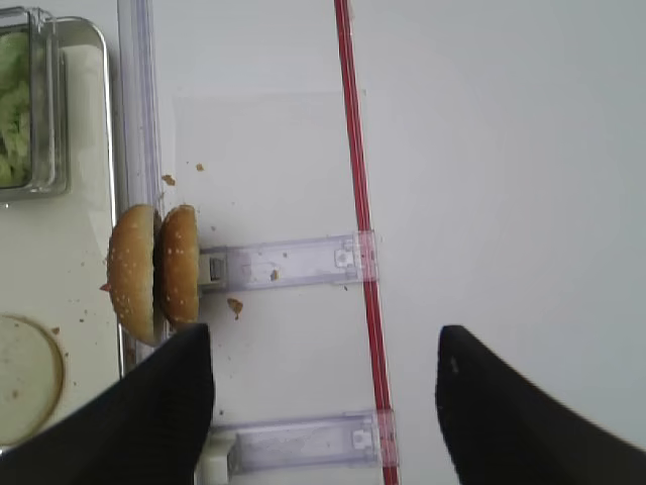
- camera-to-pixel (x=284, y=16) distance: 16.0in
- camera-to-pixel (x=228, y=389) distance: 14.7in
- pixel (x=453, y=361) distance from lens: 4.1in
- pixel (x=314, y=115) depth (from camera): 15.6in
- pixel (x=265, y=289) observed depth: 15.0in
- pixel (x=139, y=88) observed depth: 15.9in
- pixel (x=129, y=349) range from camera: 14.8in
